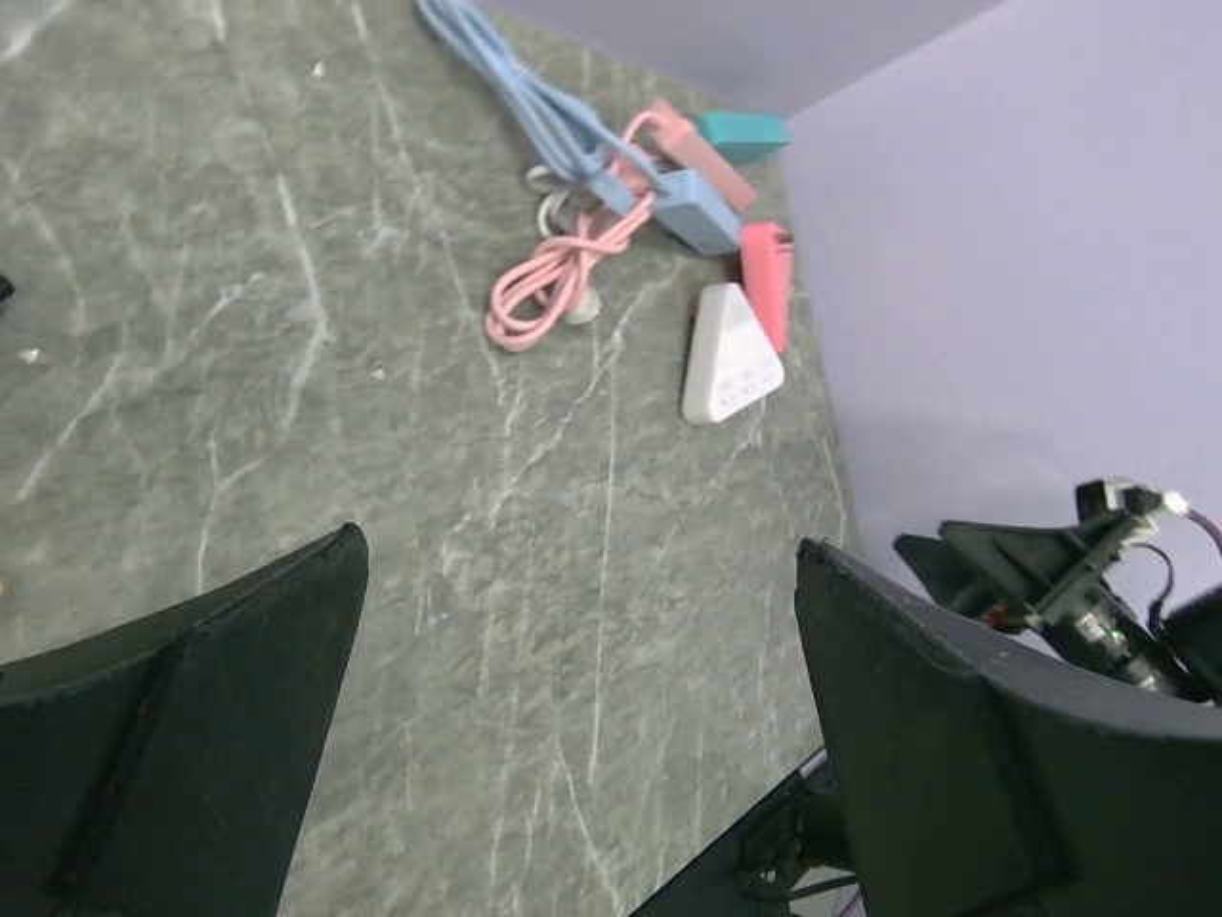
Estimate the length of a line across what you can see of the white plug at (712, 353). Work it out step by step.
Real size ≈ 9.3 cm
Endpoints: (695, 320), (742, 407)
Size in pixels = √((742 − 695)² + (407 − 320)²) = 99 px
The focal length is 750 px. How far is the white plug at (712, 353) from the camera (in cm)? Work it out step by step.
Distance from the camera = focal length × real size / size in pixels = 750 × 9.3 / 99 = 70.5 cm
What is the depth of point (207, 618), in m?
0.10
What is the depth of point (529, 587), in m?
0.53
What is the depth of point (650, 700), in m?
0.59
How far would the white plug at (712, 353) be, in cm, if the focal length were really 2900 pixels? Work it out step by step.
Distance from the camera = focal length × real size / size in pixels = 2900 × 9.3 / 99 = 272.4 cm
